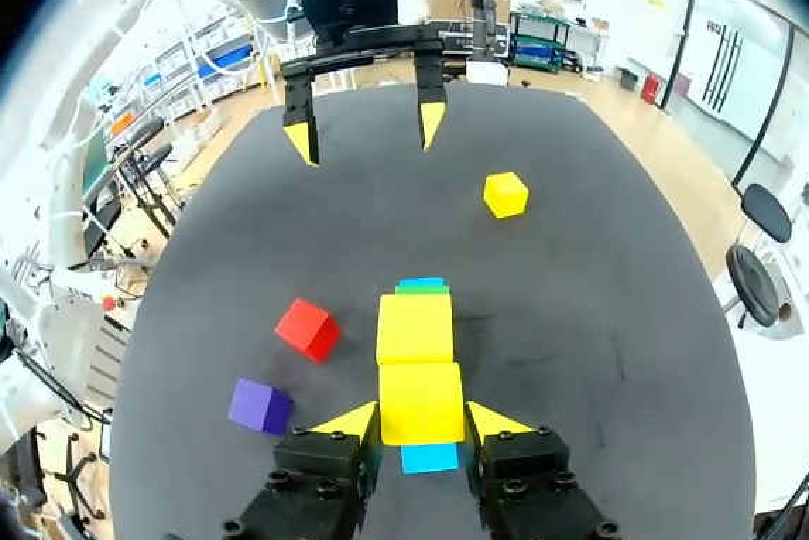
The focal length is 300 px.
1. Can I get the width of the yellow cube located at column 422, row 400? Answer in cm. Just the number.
2.9
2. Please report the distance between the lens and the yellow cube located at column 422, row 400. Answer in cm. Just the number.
10.2
